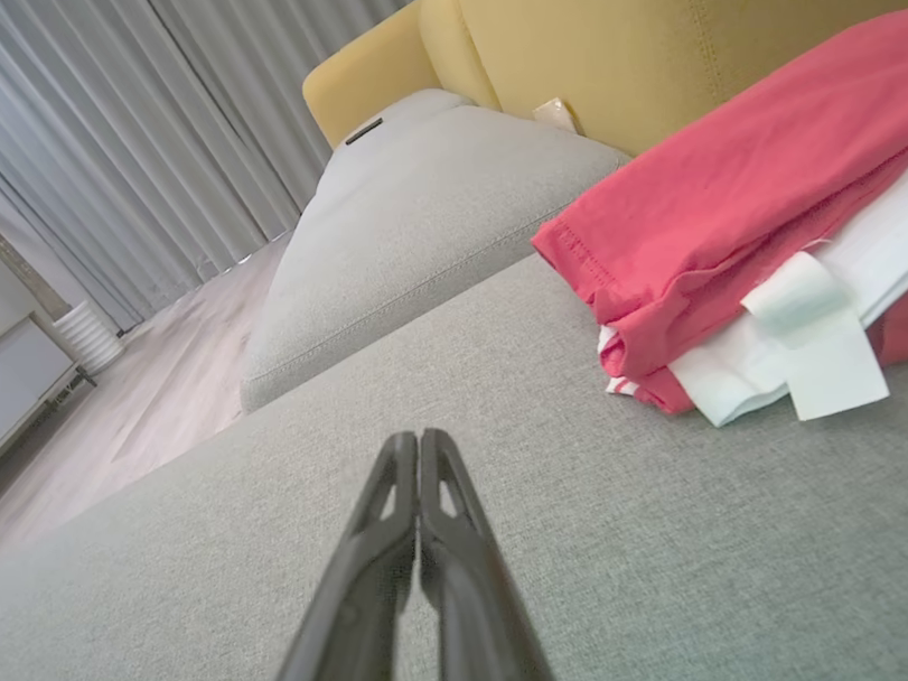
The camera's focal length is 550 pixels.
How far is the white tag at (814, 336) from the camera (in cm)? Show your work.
True size ≈ 5.1 cm
Edge pixels: (780, 268), (849, 407)
Size in pixels = √((849 - 780)² + (407 - 268)²) = 155 px
Distance from the camera = focal length · true size / size in pixels = 550 · 5.1 / 155 = 18.1 cm
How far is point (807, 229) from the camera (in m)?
0.191
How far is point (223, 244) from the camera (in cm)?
375.3
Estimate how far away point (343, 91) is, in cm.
260.6
